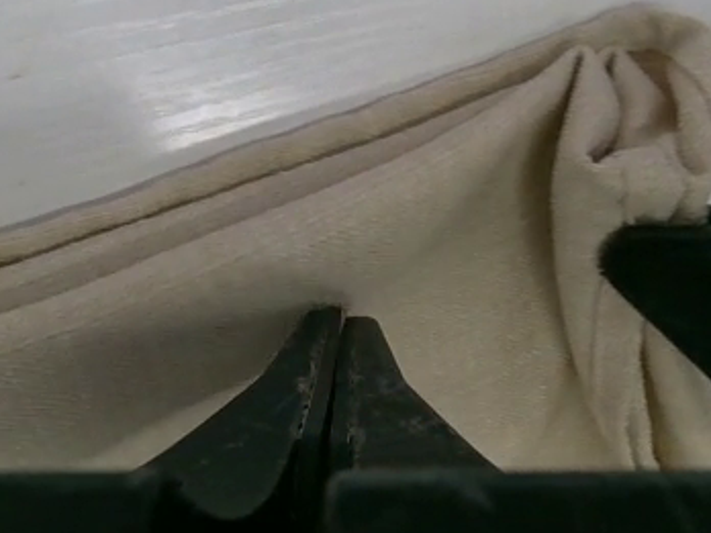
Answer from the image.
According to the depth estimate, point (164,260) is 13.4 cm from the camera.
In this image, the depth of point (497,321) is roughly 17.9 cm.
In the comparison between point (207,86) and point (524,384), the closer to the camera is point (207,86).
